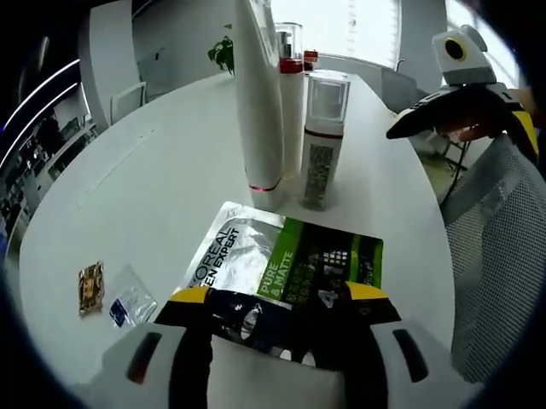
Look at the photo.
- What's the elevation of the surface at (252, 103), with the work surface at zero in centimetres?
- 10.7 cm
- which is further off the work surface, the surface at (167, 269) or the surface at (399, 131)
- the surface at (399, 131)
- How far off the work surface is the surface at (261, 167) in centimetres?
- 5.6 cm
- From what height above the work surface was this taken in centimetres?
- 13.8 cm
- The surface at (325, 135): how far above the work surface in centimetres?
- 8.3 cm
